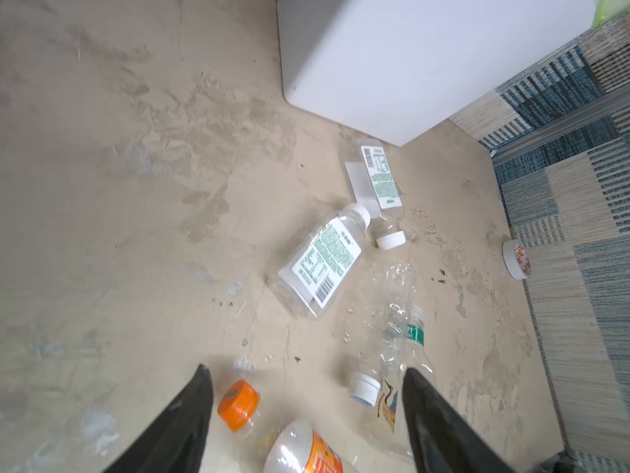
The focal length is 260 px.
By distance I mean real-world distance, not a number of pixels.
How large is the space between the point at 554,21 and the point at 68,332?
0.539m

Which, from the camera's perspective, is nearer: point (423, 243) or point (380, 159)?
point (380, 159)

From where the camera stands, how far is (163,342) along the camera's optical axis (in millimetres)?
226

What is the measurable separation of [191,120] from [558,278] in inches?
34.29

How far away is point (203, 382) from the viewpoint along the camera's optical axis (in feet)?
0.279

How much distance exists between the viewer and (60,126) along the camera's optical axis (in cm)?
22.0

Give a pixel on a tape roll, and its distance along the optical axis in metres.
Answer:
(517, 260), 0.644 metres

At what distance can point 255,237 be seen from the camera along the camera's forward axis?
0.978 feet

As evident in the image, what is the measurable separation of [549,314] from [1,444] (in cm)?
94.1

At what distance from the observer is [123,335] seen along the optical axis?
21.1cm

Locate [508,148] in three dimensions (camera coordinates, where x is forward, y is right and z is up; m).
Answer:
(0.806, 0.582, 0.249)

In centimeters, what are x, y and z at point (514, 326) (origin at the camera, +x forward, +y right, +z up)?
(60.0, 43.6, -18.4)

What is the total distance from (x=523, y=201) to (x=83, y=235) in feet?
3.187

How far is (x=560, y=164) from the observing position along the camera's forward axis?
71.7 cm

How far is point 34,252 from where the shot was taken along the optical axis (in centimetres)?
19.2

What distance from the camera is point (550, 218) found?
0.715m

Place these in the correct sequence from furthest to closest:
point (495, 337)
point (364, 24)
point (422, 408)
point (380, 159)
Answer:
point (495, 337) > point (380, 159) > point (364, 24) > point (422, 408)

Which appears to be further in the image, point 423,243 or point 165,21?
point 423,243
